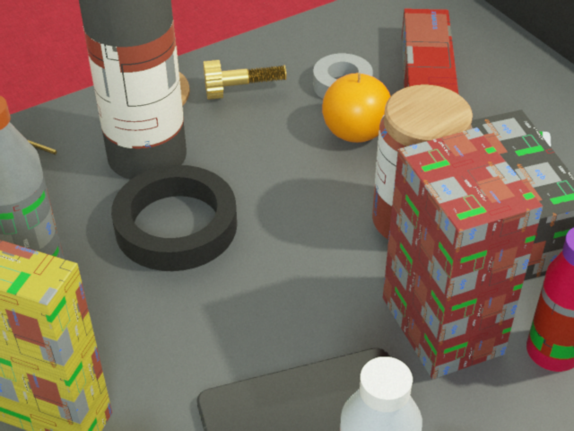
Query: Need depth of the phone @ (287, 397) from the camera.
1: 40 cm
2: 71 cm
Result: 2
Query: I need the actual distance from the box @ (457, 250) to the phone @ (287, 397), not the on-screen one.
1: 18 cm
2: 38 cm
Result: 1
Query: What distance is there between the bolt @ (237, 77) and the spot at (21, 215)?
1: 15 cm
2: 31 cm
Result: 2
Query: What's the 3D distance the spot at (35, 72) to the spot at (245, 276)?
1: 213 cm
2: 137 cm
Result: 2
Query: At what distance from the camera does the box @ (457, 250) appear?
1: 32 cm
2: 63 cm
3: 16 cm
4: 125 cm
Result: 2
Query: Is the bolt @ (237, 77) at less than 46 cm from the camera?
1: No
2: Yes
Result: 1
